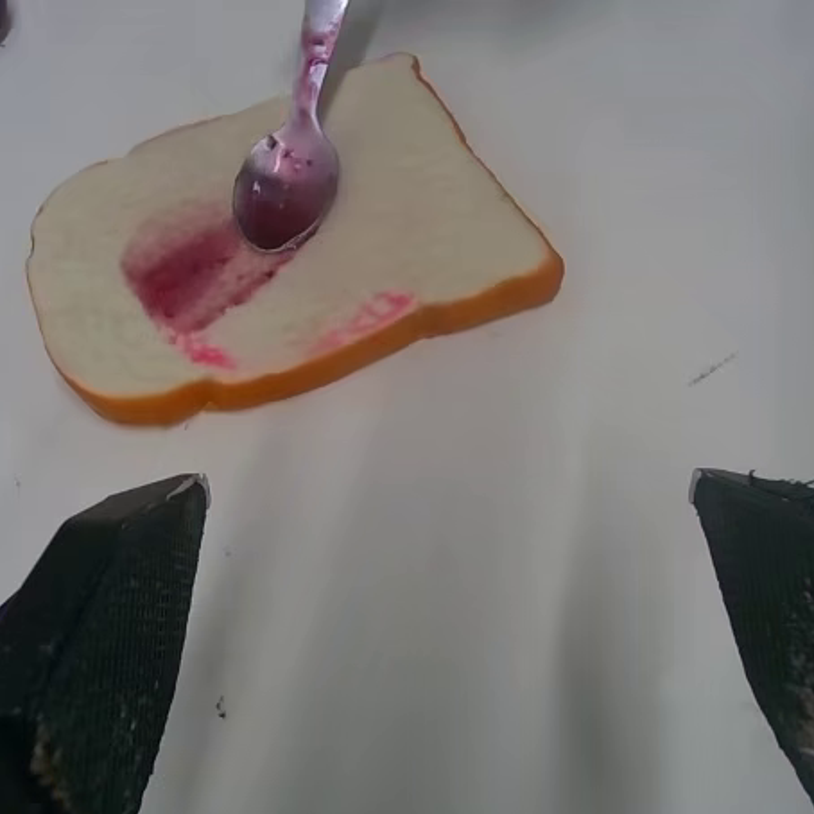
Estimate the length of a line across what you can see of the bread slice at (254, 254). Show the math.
True span ≈ 13.2 cm
Endpoints: (41, 330), (488, 172)
Apparent span = sqrt((488 - 41)^2 + (330 - 172)^2) = 474 px
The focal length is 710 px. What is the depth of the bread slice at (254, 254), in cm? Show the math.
Distance from the camera = focal length * true span / apparent span = 710 * 13.2 / 474 = 19.8 cm
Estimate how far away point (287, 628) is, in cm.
15.5
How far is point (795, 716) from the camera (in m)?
0.077
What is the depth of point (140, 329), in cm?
18.6
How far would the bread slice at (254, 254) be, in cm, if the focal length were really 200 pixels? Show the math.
Distance from the camera = focal length * true span / apparent span = 200 * 13.2 / 474 = 5.6 cm
